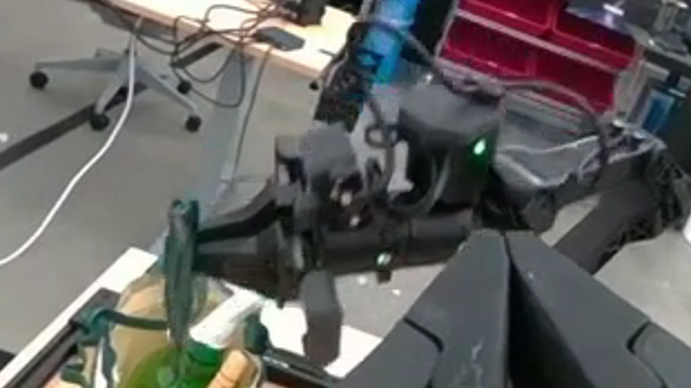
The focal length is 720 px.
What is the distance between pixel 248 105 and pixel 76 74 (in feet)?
4.473

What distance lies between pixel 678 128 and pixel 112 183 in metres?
2.824

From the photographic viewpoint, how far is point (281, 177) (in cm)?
54.6

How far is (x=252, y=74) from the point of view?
2135 millimetres

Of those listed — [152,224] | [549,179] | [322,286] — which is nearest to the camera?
[322,286]

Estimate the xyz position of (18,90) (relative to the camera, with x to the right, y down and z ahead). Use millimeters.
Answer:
(-1287, -420, 3036)

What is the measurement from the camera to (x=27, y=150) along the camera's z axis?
2665mm

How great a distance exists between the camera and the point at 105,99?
2.994 m

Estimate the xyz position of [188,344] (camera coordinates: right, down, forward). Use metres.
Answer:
(-0.119, 0.115, 0.588)

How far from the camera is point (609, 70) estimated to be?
13.533ft

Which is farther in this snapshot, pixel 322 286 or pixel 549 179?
pixel 549 179

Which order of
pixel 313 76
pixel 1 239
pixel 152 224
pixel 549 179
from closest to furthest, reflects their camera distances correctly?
1. pixel 549 179
2. pixel 313 76
3. pixel 1 239
4. pixel 152 224

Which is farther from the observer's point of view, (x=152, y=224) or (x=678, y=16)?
(x=678, y=16)

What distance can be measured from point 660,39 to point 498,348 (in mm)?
4084

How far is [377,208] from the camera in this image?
0.479 m

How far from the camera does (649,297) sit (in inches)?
120.19

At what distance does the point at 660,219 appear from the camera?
68.2cm

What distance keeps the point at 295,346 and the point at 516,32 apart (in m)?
3.647

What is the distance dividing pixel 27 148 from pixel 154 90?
0.682 m

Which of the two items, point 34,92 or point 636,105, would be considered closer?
point 34,92

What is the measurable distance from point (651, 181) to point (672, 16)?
149.44 inches

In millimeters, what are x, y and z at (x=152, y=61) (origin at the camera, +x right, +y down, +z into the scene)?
(-858, -605, 3365)

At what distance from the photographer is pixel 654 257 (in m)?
3.443
